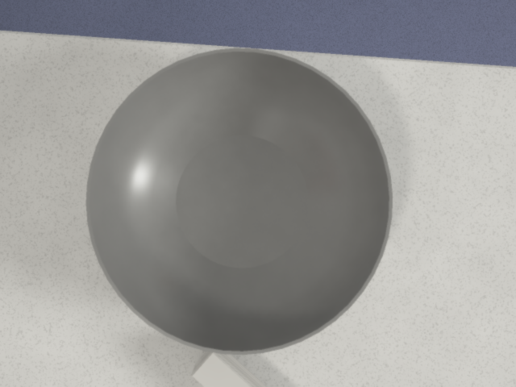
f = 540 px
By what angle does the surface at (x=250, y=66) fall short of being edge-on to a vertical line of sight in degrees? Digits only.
21

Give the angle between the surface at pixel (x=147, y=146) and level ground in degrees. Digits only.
43

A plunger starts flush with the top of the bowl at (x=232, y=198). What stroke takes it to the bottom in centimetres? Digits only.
5.2

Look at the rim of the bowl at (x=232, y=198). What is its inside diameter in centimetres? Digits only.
16.6

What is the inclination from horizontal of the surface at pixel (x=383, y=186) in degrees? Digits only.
84

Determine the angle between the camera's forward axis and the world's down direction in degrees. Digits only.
2

